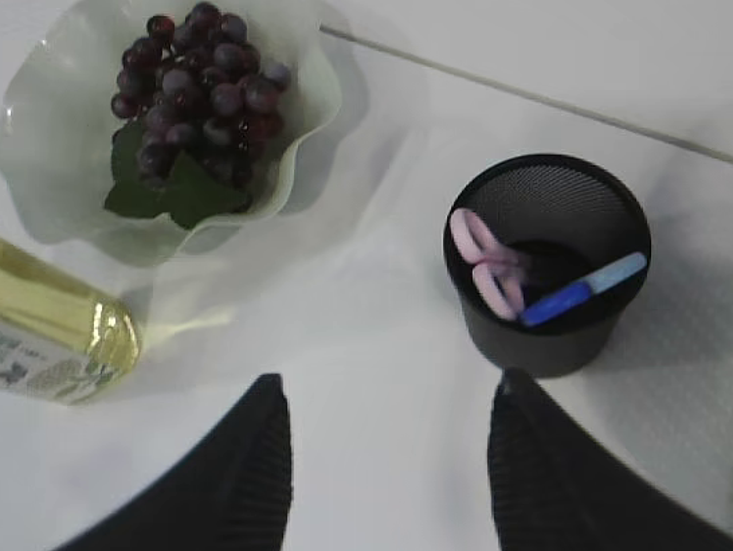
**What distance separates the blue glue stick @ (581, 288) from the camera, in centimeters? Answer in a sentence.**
The estimated depth of the blue glue stick @ (581, 288) from the camera is 24.6 centimeters.

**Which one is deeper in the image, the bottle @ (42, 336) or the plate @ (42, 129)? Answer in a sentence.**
Between the plate @ (42, 129) and the bottle @ (42, 336), the one lying at greater depth is the plate.

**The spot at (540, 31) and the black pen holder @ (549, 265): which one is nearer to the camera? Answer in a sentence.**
For the spot at (540, 31) versus the black pen holder @ (549, 265), closer to the camera is the black pen holder @ (549, 265).

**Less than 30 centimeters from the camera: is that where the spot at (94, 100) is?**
Nope.

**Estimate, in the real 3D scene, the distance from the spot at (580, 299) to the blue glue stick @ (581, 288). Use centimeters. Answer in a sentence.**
The blue glue stick @ (581, 288) lies at a distance from the spot at (580, 299) of about 0.4 centimeters.

